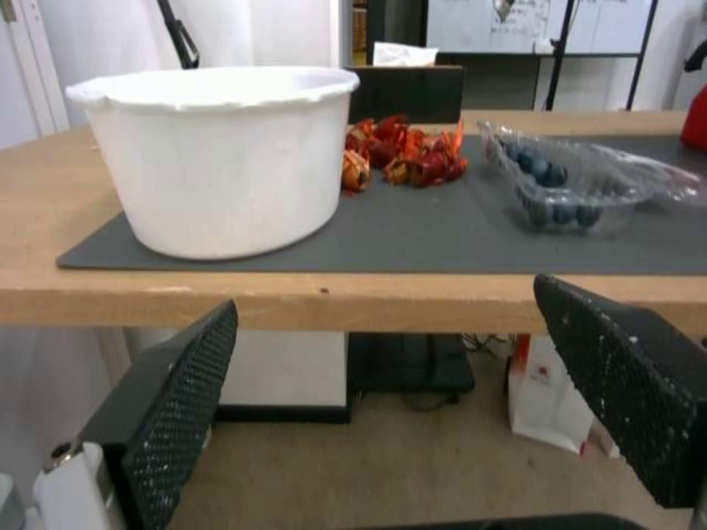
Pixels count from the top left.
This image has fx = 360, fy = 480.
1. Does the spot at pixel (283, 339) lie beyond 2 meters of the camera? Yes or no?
no
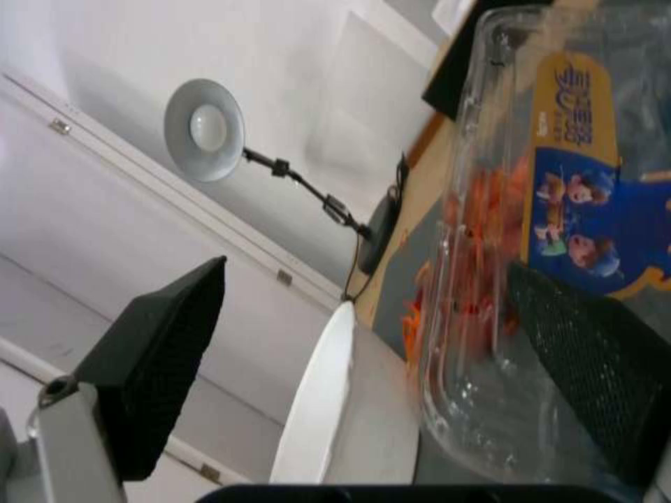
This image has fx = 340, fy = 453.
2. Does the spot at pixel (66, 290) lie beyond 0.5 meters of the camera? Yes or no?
yes
